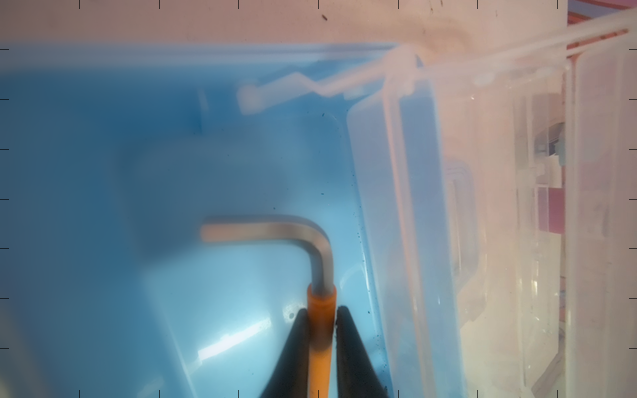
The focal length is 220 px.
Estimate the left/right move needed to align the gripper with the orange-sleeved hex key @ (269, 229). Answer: Left 0.015 m
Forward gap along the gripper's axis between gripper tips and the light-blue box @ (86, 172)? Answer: Approx. 0.035 m
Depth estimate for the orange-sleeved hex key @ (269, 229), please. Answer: Approx. 0.068 m
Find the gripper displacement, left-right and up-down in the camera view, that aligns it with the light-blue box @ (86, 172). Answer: Left 0.106 m, up 0.051 m
